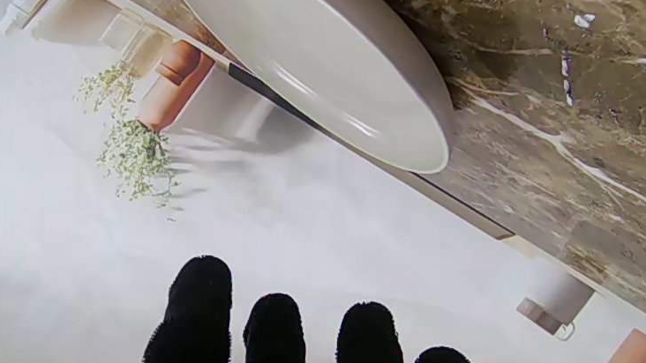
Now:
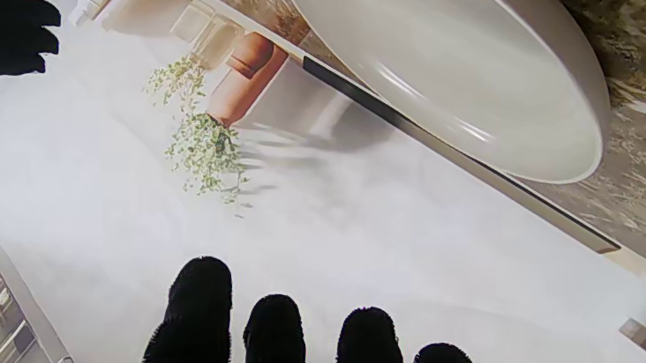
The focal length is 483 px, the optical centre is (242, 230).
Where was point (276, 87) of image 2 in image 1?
[204, 93]
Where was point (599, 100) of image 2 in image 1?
[433, 97]
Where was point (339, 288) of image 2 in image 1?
[267, 284]
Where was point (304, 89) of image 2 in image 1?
[231, 94]
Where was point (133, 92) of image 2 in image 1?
[65, 101]
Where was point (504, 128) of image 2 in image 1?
[382, 125]
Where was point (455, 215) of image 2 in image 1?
[371, 210]
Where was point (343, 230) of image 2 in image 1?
[270, 228]
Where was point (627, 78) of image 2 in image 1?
[464, 77]
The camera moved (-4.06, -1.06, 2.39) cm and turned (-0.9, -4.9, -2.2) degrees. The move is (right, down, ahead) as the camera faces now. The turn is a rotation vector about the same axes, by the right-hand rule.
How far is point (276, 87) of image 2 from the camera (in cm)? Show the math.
In image 1: (204, 93)
Lens distortion: small
Without the rotation = (204, 93) rotated by (0.9, 4.9, 2.2) degrees = (251, 85)
Disparity in x = 251 - 276 = -25 px
Pixels from centre = 251 - 242 = 9 px
Depth = (focal length × move right - pixels from centre × move ahead) / disparity = (483 × (-4.06) - 9 × 2.39) / (-25) = (-1960.98 - 21.51) / (-25) = -1982.49 / (-25) = 79.3 cm
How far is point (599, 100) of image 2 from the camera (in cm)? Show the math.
In image 1: (433, 97)
Lens distortion: small
Without the rotation = (433, 97) rotated by (0.9, 4.9, 2.2) degrees = (489, 92)
Disparity in x = 489 - 599 = -110 px
Pixels from centre = 489 - 242 = 247 px
Depth = (focal length × move right - pixels from centre × move ahead) / disparity = (483 × (-4.06) - 247 × 2.39) / (-110) = (-1960.98 - 590.33) / (-110) = -2551.31 / (-110) = 23.2 cm
